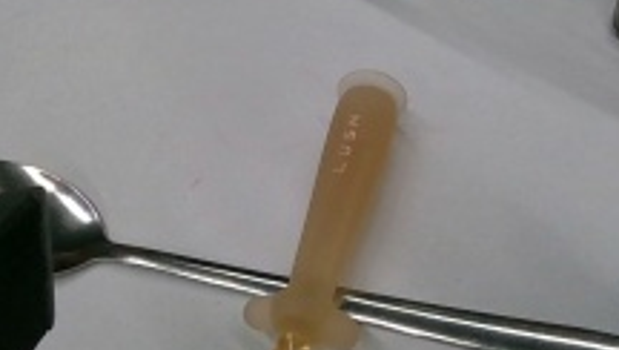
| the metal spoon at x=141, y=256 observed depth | 6.7 inches |
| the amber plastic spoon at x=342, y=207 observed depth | 6.4 inches |
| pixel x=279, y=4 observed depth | 9.4 inches |
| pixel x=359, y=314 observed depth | 6.0 inches |
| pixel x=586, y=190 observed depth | 6.6 inches |
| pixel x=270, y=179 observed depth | 7.2 inches |
